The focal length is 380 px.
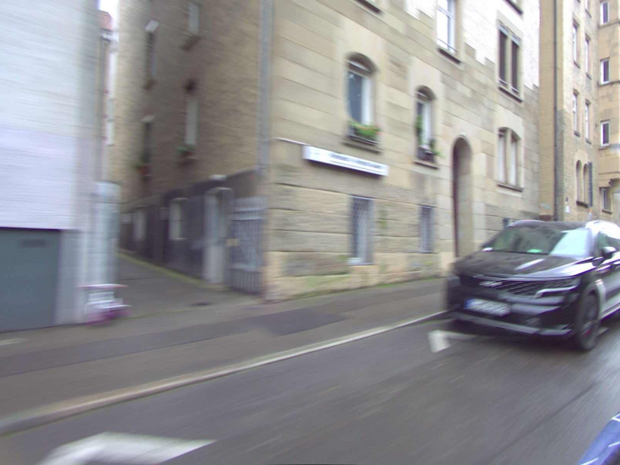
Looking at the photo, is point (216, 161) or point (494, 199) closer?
point (216, 161)

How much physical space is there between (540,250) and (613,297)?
113 cm

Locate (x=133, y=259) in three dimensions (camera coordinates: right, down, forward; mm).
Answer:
(-6183, 893, 13604)

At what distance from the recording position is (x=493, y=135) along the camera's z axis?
1289cm

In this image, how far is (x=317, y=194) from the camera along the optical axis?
785 centimetres

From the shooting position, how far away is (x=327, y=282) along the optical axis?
7.87 meters

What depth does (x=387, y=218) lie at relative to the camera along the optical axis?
925 centimetres

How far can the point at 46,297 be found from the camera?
197 inches

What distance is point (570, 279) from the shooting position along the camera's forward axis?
4.68 m

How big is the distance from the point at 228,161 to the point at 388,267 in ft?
14.5

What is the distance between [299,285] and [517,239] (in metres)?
4.17

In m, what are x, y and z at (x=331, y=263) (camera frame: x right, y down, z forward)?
(0.45, 0.61, 7.96)

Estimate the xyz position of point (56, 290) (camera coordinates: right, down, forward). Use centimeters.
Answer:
(-330, 73, 508)

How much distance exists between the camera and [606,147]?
68.7 feet

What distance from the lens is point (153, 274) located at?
10189 millimetres

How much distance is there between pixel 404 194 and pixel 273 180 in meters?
3.85

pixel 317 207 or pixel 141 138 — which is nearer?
pixel 317 207

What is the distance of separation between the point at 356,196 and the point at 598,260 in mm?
4766

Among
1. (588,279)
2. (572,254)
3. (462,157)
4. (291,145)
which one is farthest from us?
(462,157)

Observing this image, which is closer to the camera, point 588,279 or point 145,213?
point 588,279

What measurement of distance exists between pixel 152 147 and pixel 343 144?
8.02 metres

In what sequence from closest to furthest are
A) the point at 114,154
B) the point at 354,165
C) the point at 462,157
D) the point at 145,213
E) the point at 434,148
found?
the point at 354,165 < the point at 434,148 < the point at 462,157 < the point at 145,213 < the point at 114,154

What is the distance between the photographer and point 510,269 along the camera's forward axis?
5.08 metres
